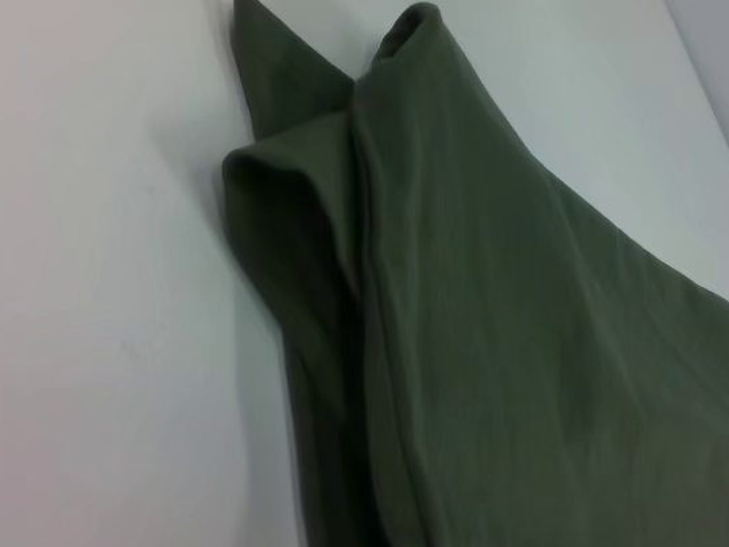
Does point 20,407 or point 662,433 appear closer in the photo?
point 20,407

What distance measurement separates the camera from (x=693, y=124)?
0.872 metres

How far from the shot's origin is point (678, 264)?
0.571 meters

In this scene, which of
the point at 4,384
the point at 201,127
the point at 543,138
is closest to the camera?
the point at 4,384

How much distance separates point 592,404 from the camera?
28.6cm

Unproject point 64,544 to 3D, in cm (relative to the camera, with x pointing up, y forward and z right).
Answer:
(-4.9, 14.8, -5.4)

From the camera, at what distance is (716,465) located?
0.348 meters

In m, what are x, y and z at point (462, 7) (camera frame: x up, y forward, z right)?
(0.149, 0.463, 0.055)

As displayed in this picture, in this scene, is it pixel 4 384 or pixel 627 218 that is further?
pixel 627 218

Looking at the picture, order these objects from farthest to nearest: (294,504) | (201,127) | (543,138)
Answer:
(543,138) > (201,127) > (294,504)

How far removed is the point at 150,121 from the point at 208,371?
70 mm

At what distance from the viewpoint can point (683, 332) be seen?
45.7cm

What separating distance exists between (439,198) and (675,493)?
15.4 centimetres

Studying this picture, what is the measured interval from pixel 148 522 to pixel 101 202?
0.243 feet

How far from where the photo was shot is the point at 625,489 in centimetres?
28.8

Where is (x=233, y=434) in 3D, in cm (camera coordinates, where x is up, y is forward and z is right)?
(-3.8, 19.1, -3.0)

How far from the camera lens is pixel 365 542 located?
0.639ft

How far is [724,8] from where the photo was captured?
1.072 meters

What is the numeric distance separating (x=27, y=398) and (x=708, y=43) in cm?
109.5

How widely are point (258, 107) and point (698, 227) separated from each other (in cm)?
51.9

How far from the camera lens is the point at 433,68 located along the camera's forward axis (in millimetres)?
283

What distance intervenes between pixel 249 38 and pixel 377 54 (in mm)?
66

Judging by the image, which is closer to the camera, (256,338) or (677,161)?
(256,338)
